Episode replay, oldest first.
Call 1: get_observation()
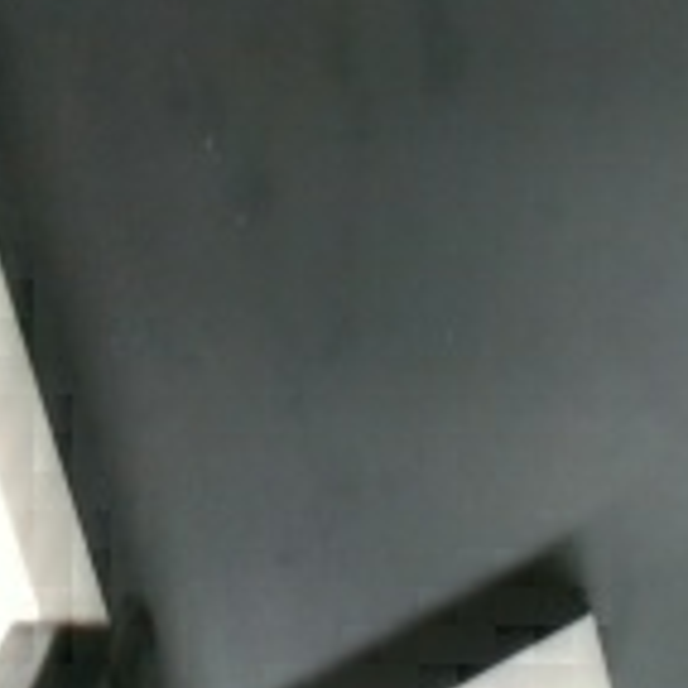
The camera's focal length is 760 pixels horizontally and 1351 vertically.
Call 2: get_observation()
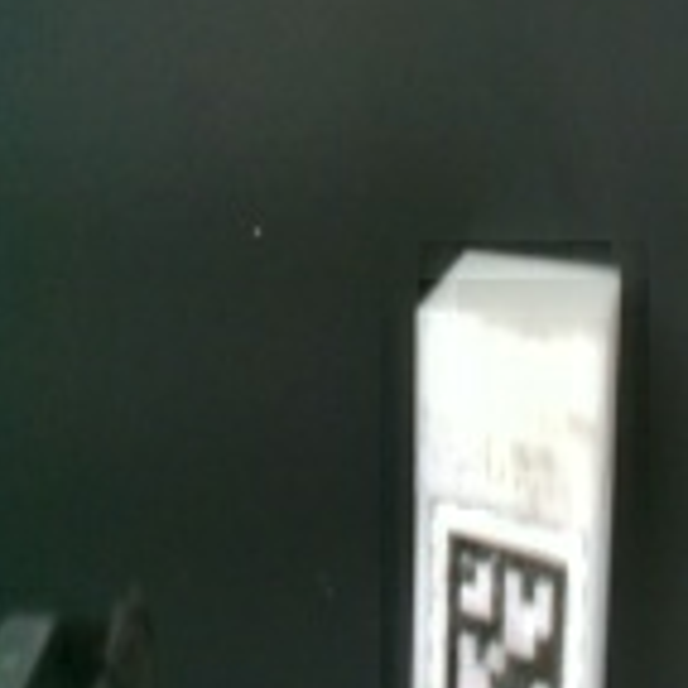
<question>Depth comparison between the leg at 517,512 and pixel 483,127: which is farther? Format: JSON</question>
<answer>{"value": "pixel 483,127"}</answer>
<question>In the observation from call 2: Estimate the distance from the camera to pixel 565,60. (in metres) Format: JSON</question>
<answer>{"value_m": 0.135}</answer>
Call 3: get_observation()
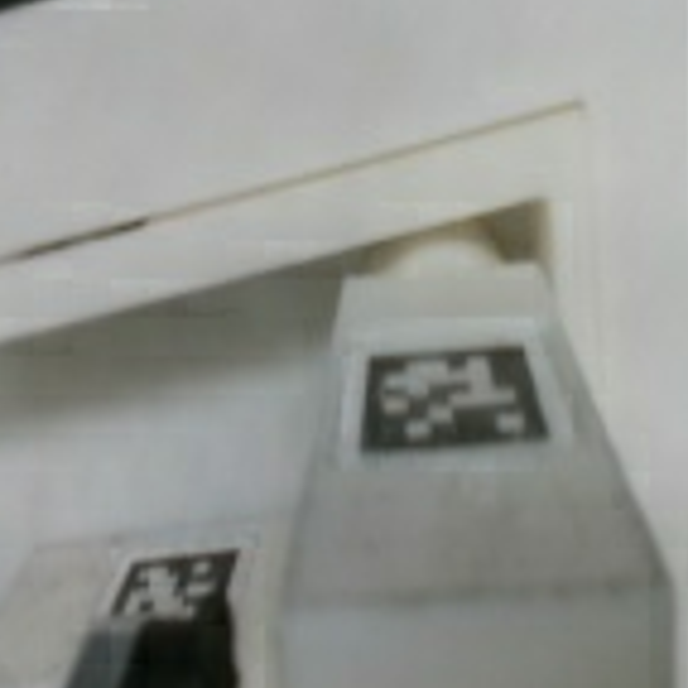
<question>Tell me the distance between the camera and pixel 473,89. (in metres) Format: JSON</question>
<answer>{"value_m": 0.110}</answer>
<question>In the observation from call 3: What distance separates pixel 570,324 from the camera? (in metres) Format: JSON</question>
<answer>{"value_m": 0.114}</answer>
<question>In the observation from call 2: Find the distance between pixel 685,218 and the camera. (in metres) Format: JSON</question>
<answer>{"value_m": 0.130}</answer>
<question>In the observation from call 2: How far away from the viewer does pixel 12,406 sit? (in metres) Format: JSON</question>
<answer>{"value_m": 0.201}</answer>
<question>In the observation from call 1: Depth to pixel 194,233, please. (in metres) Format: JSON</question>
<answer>{"value_m": 0.153}</answer>
